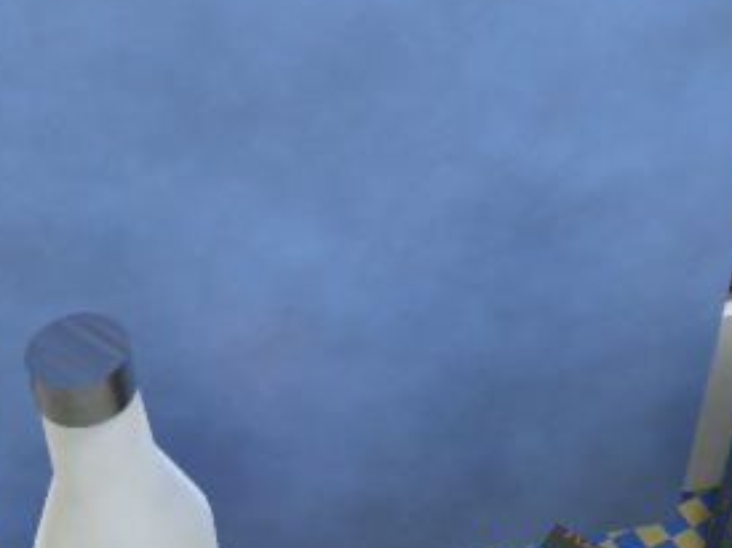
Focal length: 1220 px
Depth ordering question: the spot at pixel (188, 485) in front of the spot at pixel (33, 9) relative to the camera?
Nope
Tell me how far it is between the spot at pixel (316, 463) and the spot at pixel (308, 471).
0.6 centimetres
Tell me how far into the scene the spot at pixel (503, 519) sits, measured from the camera.
56.1 centimetres
Can you tell how far the spot at pixel (308, 471) is from the camera?
51.3 centimetres
Range to the spot at pixel (316, 463)?
51.0 centimetres
Depth reading at the spot at pixel (89, 94)?
37.0 centimetres
From where this photo was taken, how far away is the spot at pixel (132, 46)?
36.1 centimetres
